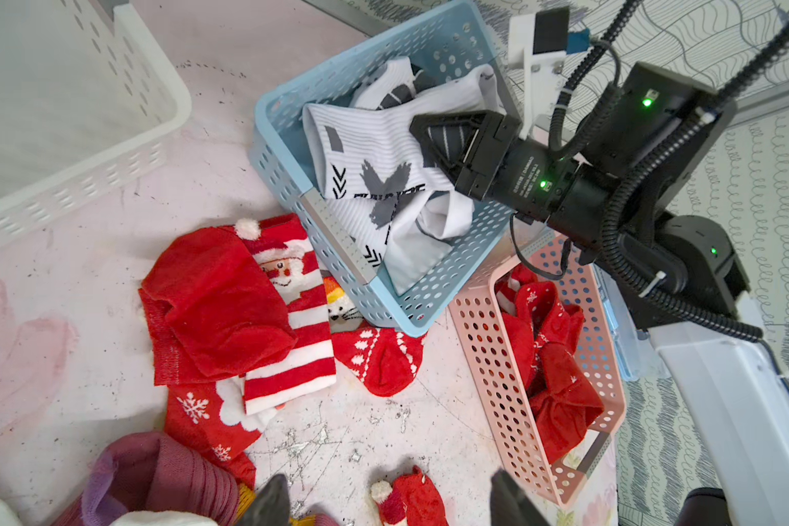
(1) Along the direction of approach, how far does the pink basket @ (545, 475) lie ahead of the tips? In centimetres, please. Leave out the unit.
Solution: 21.3
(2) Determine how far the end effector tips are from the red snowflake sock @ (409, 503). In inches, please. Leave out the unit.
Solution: 12.7
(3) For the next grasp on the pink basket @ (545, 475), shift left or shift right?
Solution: right
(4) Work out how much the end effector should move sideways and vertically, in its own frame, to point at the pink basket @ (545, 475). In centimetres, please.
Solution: right 18.5 / down 27.3
